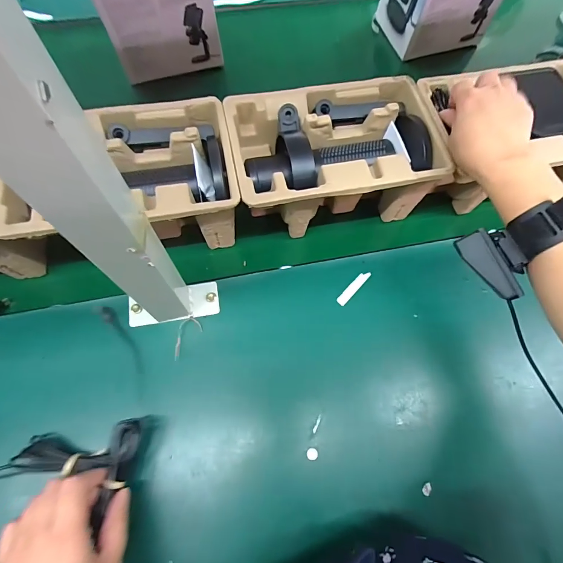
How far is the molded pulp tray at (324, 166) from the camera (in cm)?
41.1
